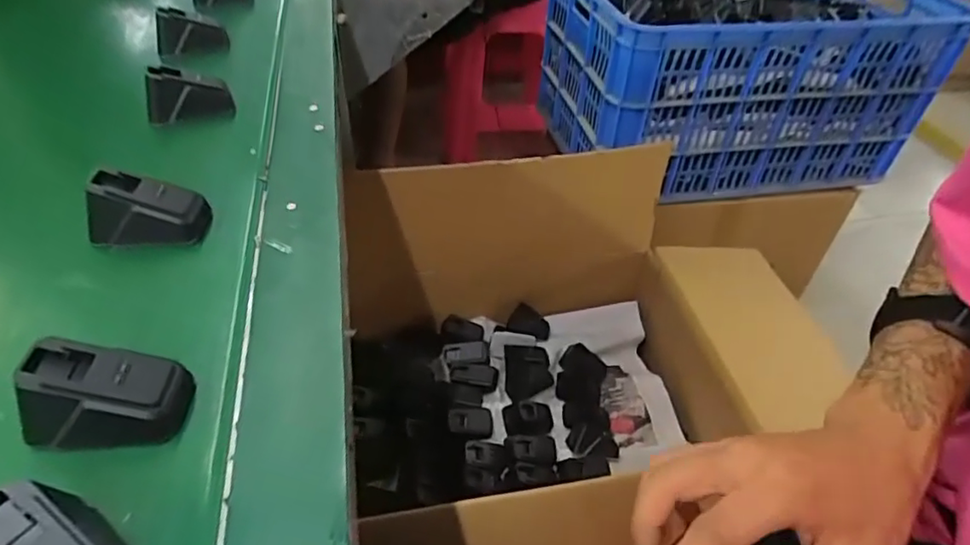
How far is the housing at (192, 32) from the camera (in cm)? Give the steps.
Opposite edges: (156, 35), (228, 35)
Actual size ≈ 7.5 cm
Size in the image = 228 − 156 = 72 px
Focal length ≈ 590 px
Depth = focal length × actual size ÷ size in the image = 590 × 7.5 ÷ 72 = 61.5 cm
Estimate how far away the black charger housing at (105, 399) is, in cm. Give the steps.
Opposite edges: (13, 380), (190, 404)
Actual size ≈ 8.5 cm
Size in the image = √((190 − 13)² + (404 − 380)²) = 179 px
Depth = focal length × actual size ÷ size in the image = 590 × 8.5 ÷ 179 = 28.0 cm
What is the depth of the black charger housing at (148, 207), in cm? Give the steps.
Opposite edges: (87, 208), (210, 205)
Actual size ≈ 8.1 cm
Size in the image = √((210 − 87)² + (208 − 205)²) = 123 px
Depth = focal length × actual size ÷ size in the image = 590 × 8.1 ÷ 123 = 38.9 cm
